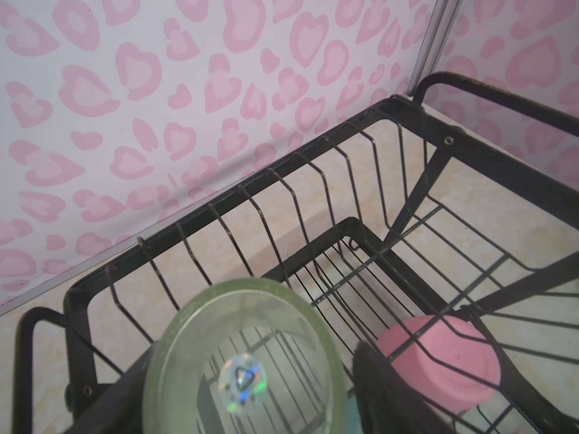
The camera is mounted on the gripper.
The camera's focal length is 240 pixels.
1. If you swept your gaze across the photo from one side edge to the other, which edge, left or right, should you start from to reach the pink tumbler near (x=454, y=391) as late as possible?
Left.
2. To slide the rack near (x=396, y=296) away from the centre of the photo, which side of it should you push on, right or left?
Left.
